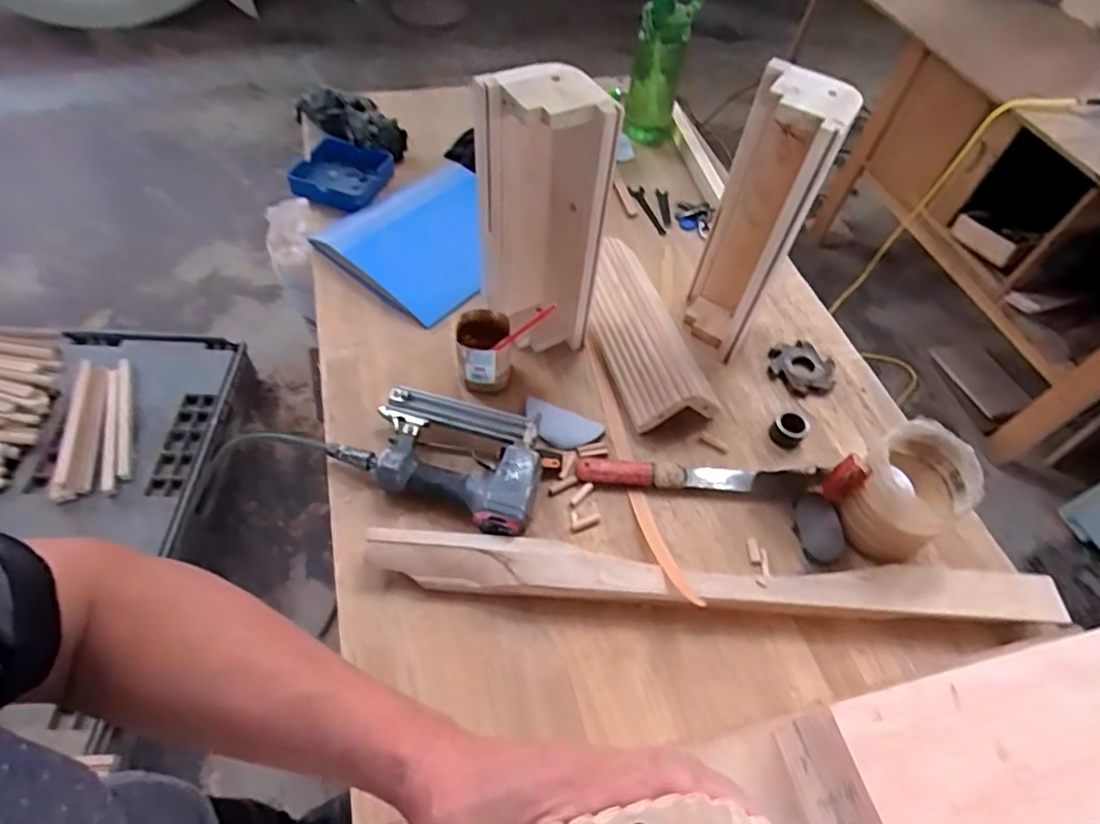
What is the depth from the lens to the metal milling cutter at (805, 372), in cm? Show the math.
Opposite edges: (767, 368), (835, 368)
Real size across the line of sight ≈ 10.7 cm
Size in pixels = 835 − 767 = 68 px
Focal length ≈ 600 px
Distance from the camera = focal length × real size ÷ size in pixels = 600 × 10.7 ÷ 68 = 94.4 cm
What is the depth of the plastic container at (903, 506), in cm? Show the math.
Opposite edges: (846, 537), (971, 447)
Real size across the line of sight ≈ 19.1 cm
Size in pixels = √((971 − 846)² + (537 − 447)²) = 154 px
Distance from the camera = focal length × real size ÷ size in pixels = 600 × 19.1 ÷ 154 = 74.4 cm
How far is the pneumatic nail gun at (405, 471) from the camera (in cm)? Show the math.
Opposite edges: (327, 445), (532, 504)
Real size across the line of sight ≈ 27.2 cm
Size in pixels = √((532 − 327)² + (504 − 445)²) = 213 px
Distance from the camera = focal length × real size ÷ size in pixels = 600 × 27.2 ÷ 213 = 76.6 cm
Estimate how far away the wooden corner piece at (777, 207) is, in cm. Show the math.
Opposite edges: (820, 73), (693, 335)
Real size across the line of sight ≈ 39.6 cm
Size in pixels = √((820 − 693)² + (335 − 73)²) = 291 px
Distance from the camera = focal length × real size ÷ size in pixels = 600 × 39.6 ÷ 291 = 81.6 cm
